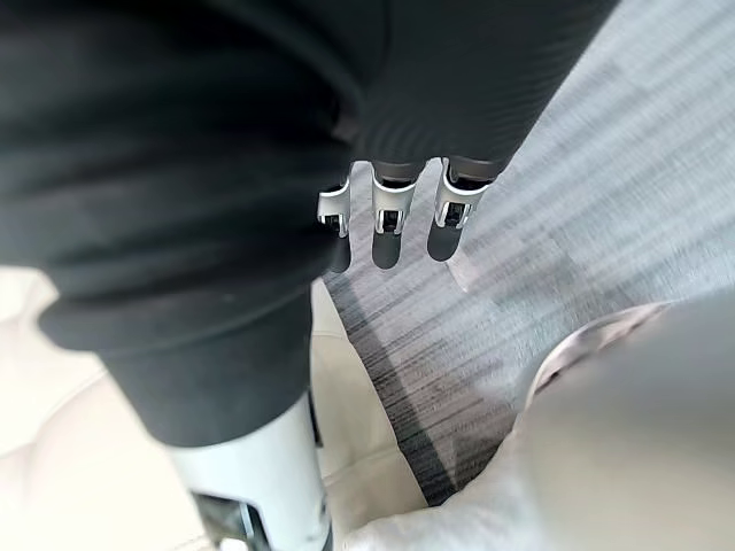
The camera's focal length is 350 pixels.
### Estimate how far from the lens the point at <649, 169> is.
A) 33.7cm
B) 52.3cm
B

### How far is the point at <354, 476> from where the picture was taken?
A) 24.4cm
B) 38.9cm
C) 62.0cm
B

### the depth at the point at <659, 218>?
A) 78.9cm
B) 32.7cm
C) 50.8cm
C

